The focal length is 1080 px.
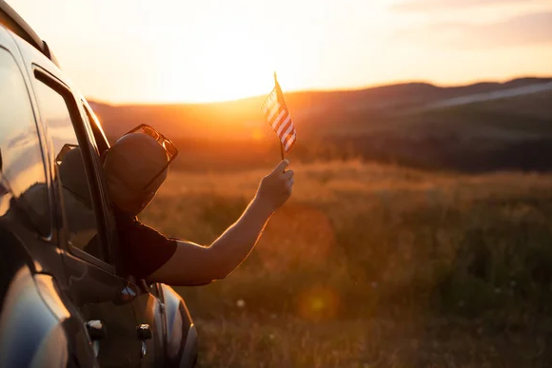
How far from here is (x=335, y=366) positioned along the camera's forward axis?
7.18 metres

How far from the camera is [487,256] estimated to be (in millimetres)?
10852

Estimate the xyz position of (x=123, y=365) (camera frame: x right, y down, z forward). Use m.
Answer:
(-0.41, 0.48, 2.86)

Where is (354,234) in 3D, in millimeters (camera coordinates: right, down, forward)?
(857, 550, 11750)

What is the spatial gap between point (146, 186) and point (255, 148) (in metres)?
67.9

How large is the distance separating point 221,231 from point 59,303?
418 inches

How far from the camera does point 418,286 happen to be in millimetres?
9930

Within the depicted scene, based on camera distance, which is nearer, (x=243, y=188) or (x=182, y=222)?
(x=182, y=222)

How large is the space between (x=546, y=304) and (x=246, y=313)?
2711 mm

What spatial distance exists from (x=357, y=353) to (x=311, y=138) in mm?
64204

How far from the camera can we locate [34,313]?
6.71ft

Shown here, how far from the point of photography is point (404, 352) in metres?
7.82

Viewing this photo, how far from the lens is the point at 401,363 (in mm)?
7378

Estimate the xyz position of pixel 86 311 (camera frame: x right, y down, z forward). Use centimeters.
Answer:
(-45, 30, 253)

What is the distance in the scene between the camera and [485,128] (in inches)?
3062

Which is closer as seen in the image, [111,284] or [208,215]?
[111,284]

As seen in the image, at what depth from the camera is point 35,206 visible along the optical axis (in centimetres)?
235

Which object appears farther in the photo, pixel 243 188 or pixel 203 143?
pixel 203 143

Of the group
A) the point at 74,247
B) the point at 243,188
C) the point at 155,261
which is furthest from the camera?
the point at 243,188

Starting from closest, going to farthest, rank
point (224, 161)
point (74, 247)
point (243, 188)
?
point (74, 247) → point (243, 188) → point (224, 161)

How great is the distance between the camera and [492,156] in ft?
228

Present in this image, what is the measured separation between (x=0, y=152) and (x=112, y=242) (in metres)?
1.14

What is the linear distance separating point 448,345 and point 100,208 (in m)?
5.29
